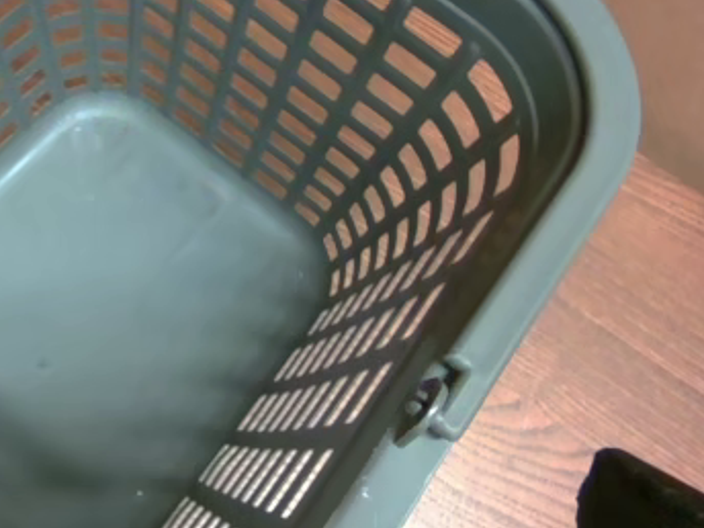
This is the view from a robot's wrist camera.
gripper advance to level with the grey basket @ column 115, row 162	0.371 m.
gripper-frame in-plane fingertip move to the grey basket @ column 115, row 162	Left: 0.101 m / down: 0.082 m.
